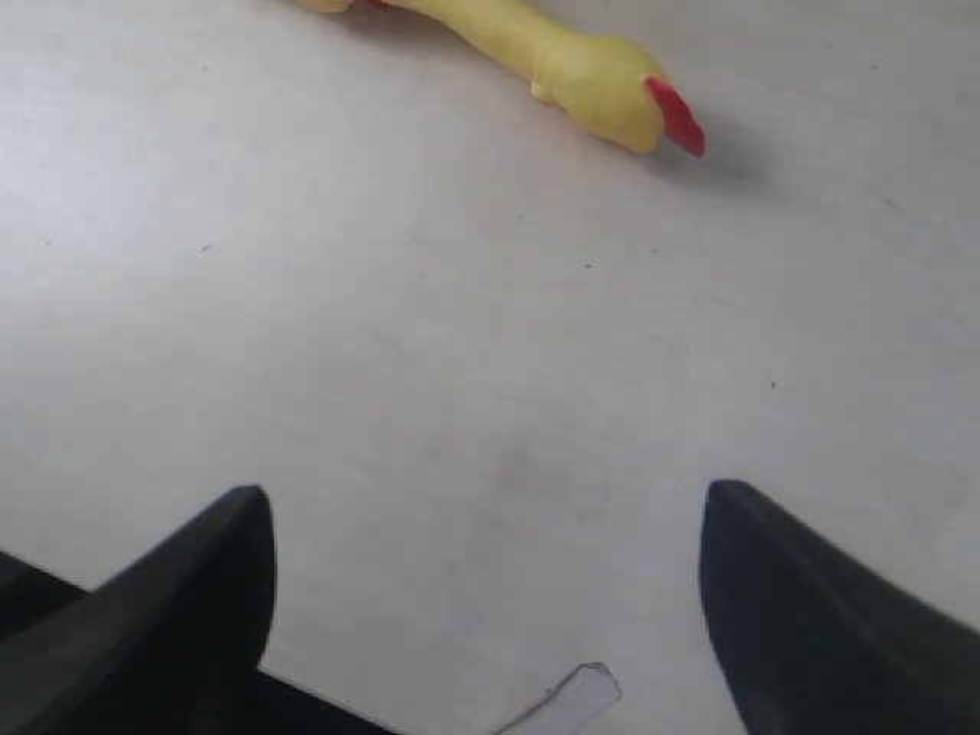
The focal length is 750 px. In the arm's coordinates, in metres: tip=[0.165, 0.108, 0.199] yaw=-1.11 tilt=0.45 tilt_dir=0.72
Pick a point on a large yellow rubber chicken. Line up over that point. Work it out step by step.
Large yellow rubber chicken: at (604, 80)
Going straight down, the gripper lands at: (535, 446)
Error right in the image: about 0.026 m
Error up in the image: about 0.143 m
Image right, in the arm's axes = (cos(yaw), sin(yaw)) = (cos(-1.11), sin(-1.11)) = (0.445, -0.896)
Image up, in the arm's axes = (-sin(yaw), cos(yaw)) = (0.896, 0.445)
Move = error right * image right + error up * image up = 0.026 * (0.445, -0.896) + 0.143 * (0.896, 0.445) = (0.140, 0.040) m
Target = tip + move = (0.165, 0.108) + (0.140, 0.040) = (0.305, 0.148) m
Length of the move = sqrt(0.140^2 + 0.040^2) = 0.146 m
Lined up already (within 0.02 m)? 0.146 >= 0.02, so no
